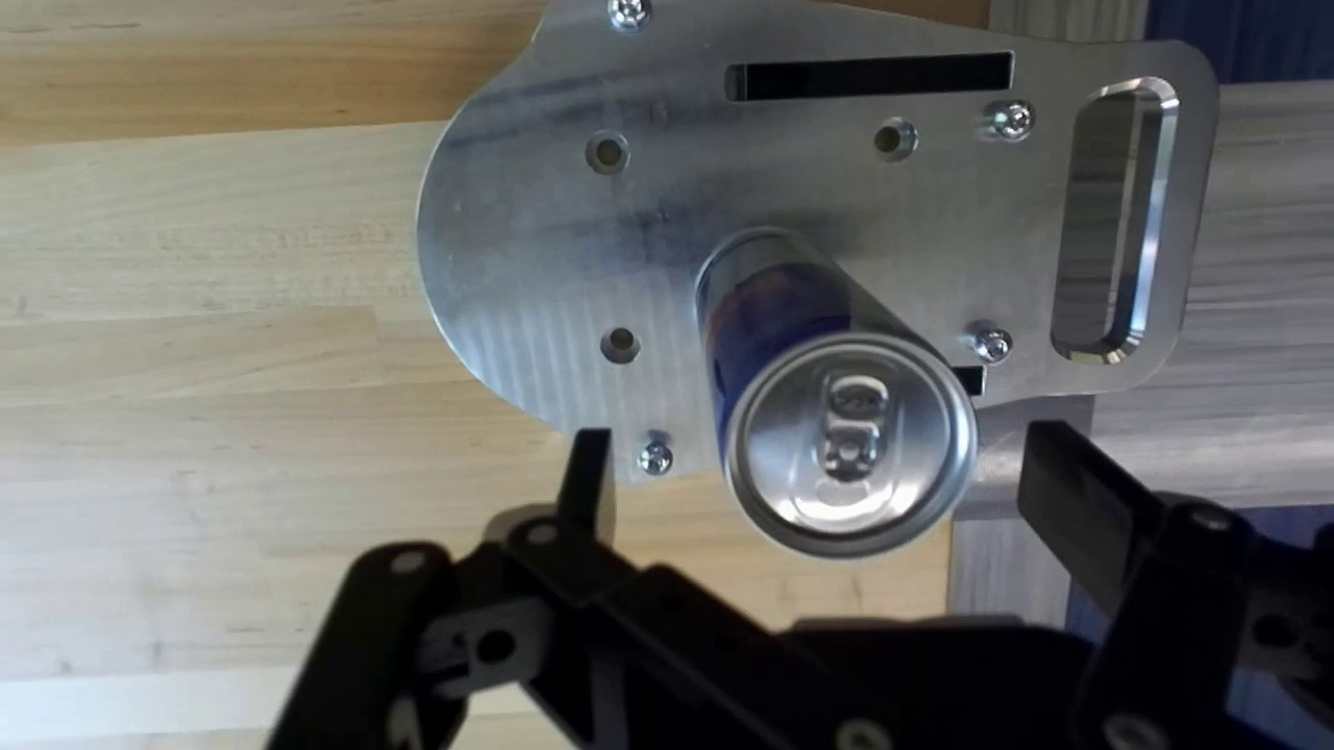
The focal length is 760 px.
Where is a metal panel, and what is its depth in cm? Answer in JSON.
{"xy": [625, 250], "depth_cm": 27.6}
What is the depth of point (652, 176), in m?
0.27
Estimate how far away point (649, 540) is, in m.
0.33
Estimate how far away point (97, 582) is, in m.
0.33
